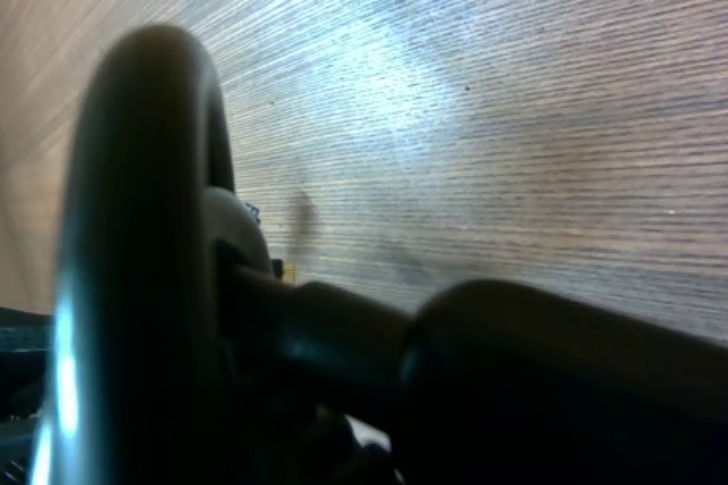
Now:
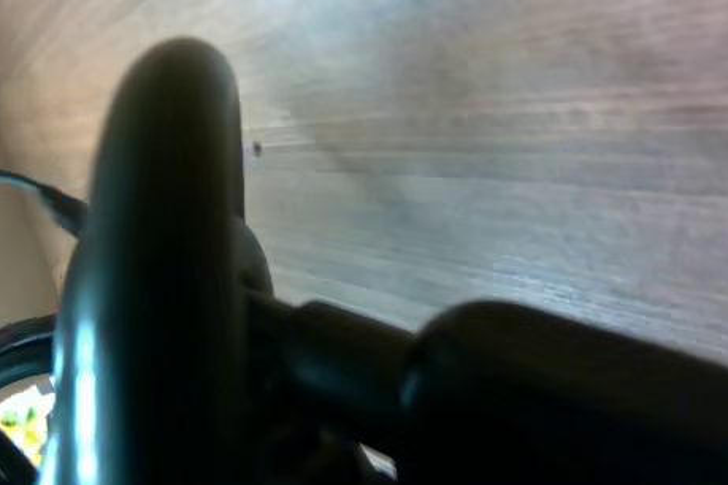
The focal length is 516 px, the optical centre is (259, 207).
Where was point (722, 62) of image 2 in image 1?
[612, 214]
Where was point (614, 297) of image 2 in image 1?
hidden
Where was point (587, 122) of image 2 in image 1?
[523, 249]
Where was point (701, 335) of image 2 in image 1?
hidden
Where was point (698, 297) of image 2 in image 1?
hidden
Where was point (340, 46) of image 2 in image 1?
[329, 170]
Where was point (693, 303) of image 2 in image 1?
hidden
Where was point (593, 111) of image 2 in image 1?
[527, 241]
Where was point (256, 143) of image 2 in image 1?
hidden
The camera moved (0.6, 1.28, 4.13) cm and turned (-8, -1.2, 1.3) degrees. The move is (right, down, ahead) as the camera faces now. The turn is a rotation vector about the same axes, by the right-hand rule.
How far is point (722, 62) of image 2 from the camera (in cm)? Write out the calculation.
Match in image 1: (612, 214)
Lens distortion: small
Corrected for the turn = (612, 214) rotated by (8, 1.2, -1.3) degrees = (631, 133)
Parallax in x = 631 - 722 = -91 px
Pixels from centre = 631 - 259 = 372 px
Depth = (focal length * move right - pixels from centre * move ahead) / parallax = (516 * 0.6 - 372 * 4.13) / (-91) = (309.6 - 1536.36) / (-91) = -1226.76 / (-91) = 13.5 cm
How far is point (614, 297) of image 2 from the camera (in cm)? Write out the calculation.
Match in image 1: hidden, so can't triangulate
Depth by eye: about 17.5 cm
